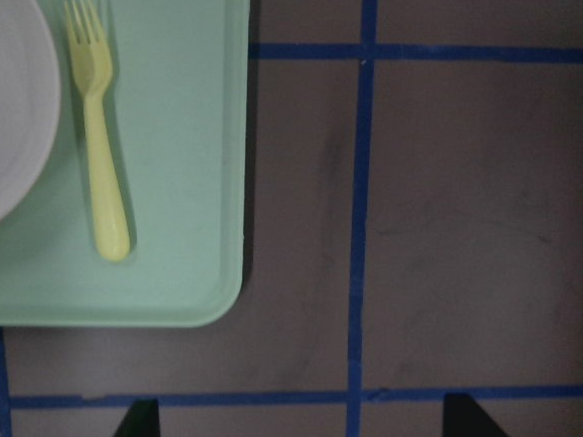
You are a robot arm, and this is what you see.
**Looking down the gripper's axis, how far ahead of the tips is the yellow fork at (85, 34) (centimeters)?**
The yellow fork at (85, 34) is 14.2 cm ahead.

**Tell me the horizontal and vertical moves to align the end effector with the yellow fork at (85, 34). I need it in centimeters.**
Roughly 12.2 cm left and 17.0 cm up.

